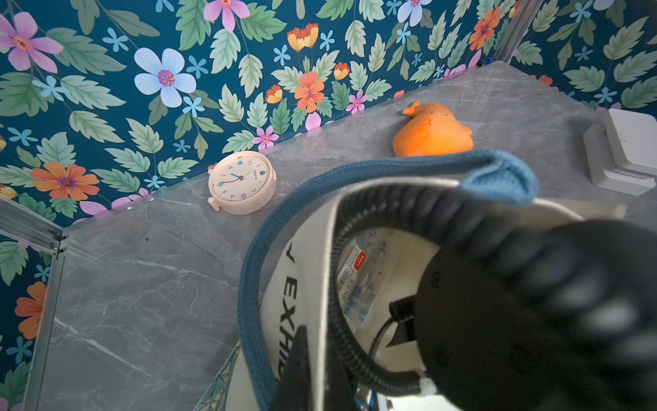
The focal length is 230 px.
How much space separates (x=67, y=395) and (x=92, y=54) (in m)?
0.449

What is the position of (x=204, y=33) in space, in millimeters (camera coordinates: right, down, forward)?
(-180, -259, 366)

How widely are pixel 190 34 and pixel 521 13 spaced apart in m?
0.777

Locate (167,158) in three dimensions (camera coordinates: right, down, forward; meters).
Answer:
(-0.308, -0.093, 0.471)

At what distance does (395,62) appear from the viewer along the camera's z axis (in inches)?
21.51

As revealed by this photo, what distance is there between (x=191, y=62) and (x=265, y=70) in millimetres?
126

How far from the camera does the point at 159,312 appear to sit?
36.0 centimetres

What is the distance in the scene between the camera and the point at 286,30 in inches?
16.14

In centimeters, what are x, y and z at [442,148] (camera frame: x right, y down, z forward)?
(20.9, -9.1, 38.4)

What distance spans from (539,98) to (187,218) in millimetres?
841

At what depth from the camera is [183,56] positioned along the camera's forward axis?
37.4cm

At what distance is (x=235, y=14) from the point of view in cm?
36.6

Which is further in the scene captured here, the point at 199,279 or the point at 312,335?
the point at 199,279

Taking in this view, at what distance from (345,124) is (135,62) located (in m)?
0.407

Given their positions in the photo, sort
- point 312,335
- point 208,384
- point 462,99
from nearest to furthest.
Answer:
point 312,335, point 208,384, point 462,99

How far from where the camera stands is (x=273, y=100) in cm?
48.4

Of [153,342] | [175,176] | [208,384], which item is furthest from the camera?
[175,176]

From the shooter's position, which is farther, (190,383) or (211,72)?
(211,72)

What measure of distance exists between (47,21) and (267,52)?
28.7cm

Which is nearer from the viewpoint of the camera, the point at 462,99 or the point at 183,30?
the point at 183,30

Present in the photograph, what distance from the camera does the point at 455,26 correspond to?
54.8 centimetres

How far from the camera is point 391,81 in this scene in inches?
22.66

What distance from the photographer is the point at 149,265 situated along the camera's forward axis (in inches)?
16.01
